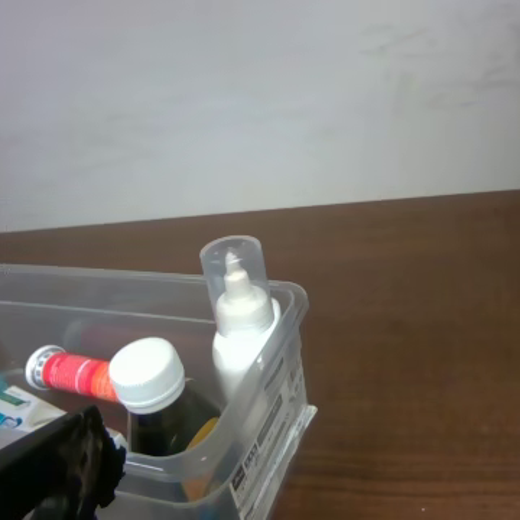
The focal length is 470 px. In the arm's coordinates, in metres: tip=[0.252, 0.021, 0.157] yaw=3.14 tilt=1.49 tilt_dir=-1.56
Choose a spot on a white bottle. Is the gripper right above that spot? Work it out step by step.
White bottle: at (246, 309)
Spot straight below the gripper: below the picture
Error right in the picture ≈ -0.048 m
Error up in the picture ≈ 0.120 m
Picture right, in the arm's axes = (cos(yaw), sin(yaw)) = (cos(3.14), sin(3.14)) = (-1.000, 0.002)
Picture up, in the arm's axes = (-sin(yaw), cos(yaw)) = (-0.002, -1.000)
Move = error right * picture right + error up * picture up = -0.048 * (-1.000, 0.002) + 0.120 * (-0.002, -1.000) = (0.048, -0.120) m
Goal = tip + move = (0.252, 0.021) + (0.048, -0.120) = (0.300, -0.099) m
Distance to move = sqrt(0.048^2 + (-0.120)^2) = 0.129 m
Lined up (within 0.02 m)? 0.129 >= 0.02, so no
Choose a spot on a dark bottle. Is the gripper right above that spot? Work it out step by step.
Dark bottle: at (172, 416)
Spot straight below the gripper: below the picture
Error right in the picture ≈ -0.081 m
Error up in the picture ≈ 0.081 m
Picture right, in the arm's axes = (cos(yaw), sin(yaw)) = (cos(3.14), sin(3.14)) = (-1.000, 0.002)
Picture up, in the arm's axes = (-sin(yaw), cos(yaw)) = (-0.002, -1.000)
Move = error right * picture right + error up * picture up = -0.081 * (-1.000, 0.002) + 0.081 * (-0.002, -1.000) = (0.081, -0.081) m
Goal = tip + move = (0.252, 0.021) + (0.081, -0.081) = (0.333, -0.060) m
Distance to move = sqrt(0.081^2 + (-0.081)^2) = 0.115 m
Lined up (within 0.02 m)? 0.115 >= 0.02, so no
